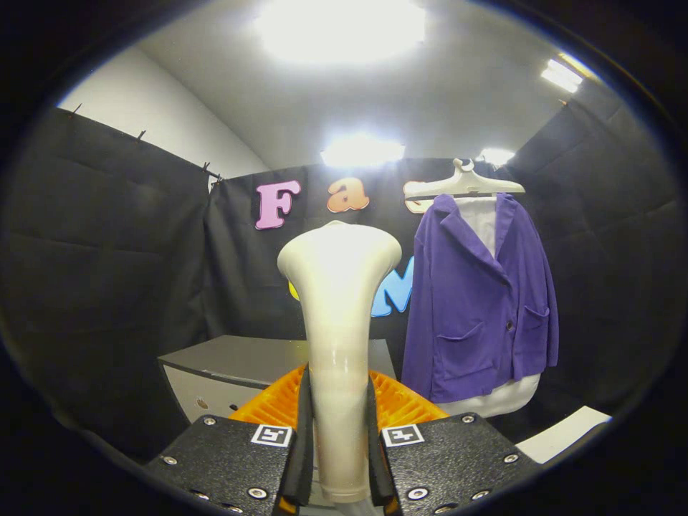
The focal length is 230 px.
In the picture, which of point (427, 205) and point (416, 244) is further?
point (427, 205)

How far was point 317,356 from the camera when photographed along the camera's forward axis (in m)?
0.122

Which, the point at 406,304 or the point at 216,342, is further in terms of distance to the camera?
the point at 406,304

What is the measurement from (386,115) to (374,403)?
113.20 inches

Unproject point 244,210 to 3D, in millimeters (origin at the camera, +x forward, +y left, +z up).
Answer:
(1208, 551, 310)

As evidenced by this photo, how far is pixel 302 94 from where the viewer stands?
1.688 m

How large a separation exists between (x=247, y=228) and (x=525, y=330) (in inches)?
50.94

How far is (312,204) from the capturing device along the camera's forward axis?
1253 mm

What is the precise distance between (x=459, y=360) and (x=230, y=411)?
1.718 ft

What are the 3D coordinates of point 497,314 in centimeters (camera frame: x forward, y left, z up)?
(46.8, -37.5, -15.4)

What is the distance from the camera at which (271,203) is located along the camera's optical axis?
48.86 inches

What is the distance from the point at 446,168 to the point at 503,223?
0.952 meters

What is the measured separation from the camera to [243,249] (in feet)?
3.763

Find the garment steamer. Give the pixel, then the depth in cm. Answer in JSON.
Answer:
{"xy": [337, 286], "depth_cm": 13.7}

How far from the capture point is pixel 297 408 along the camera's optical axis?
0.281ft

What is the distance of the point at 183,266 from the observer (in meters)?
0.924

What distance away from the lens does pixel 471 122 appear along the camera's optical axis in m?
2.133

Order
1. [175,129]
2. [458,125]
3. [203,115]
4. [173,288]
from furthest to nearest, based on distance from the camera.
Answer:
[458,125]
[203,115]
[175,129]
[173,288]

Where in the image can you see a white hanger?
(464, 184)
